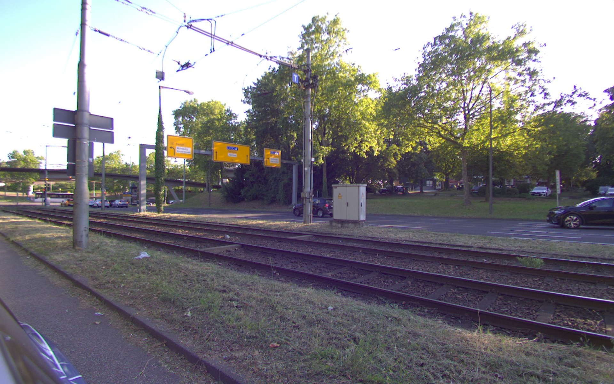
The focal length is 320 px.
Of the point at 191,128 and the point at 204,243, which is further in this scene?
the point at 191,128

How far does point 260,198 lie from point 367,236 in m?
36.7

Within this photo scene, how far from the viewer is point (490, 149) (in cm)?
3015

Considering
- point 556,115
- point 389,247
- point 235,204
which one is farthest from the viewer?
point 235,204

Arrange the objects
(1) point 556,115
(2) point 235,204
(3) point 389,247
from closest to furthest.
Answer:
(3) point 389,247 → (1) point 556,115 → (2) point 235,204

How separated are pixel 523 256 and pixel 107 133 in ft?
36.0

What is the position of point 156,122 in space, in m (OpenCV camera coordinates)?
(-11.36, -5.17, 24.88)

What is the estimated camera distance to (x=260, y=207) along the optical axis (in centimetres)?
4520

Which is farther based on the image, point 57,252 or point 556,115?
point 556,115

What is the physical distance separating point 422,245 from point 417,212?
20713mm

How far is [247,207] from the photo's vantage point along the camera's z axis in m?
46.5

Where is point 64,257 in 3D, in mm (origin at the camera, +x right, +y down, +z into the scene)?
(-5312, 1433, 7116)

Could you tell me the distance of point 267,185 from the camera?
4847cm

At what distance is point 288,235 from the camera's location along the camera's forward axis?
12867mm

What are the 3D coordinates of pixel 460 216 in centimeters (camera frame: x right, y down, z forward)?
(1252, 196, 2527)

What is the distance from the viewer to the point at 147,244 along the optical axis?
10255mm

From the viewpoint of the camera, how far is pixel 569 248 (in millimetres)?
8098

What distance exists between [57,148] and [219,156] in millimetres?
40388

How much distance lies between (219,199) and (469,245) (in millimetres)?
51025

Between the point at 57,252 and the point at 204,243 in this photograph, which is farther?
the point at 204,243

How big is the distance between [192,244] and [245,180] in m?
38.9

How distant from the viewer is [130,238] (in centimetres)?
1126

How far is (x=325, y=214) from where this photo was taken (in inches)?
962
